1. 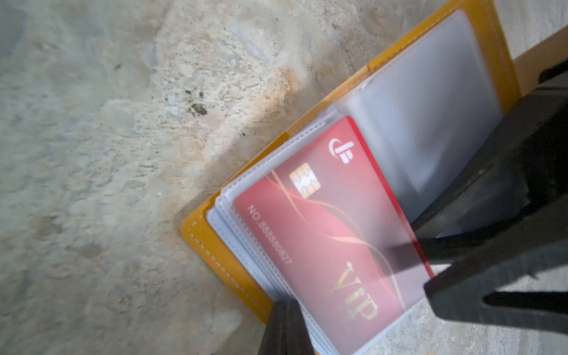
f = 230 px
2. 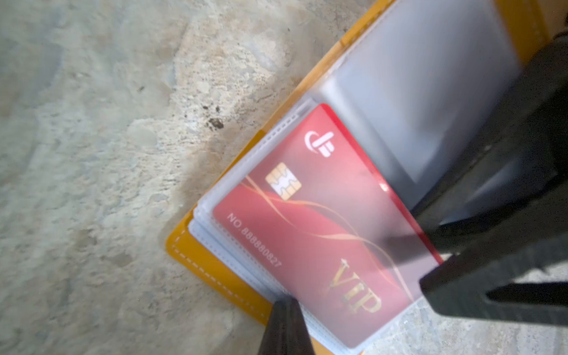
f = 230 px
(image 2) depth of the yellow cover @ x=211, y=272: 8.6 centimeters
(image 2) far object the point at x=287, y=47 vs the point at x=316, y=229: the point at x=287, y=47
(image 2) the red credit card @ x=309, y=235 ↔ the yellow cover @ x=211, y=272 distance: 4.0 centimeters
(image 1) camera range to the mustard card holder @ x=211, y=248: 8.6 centimeters
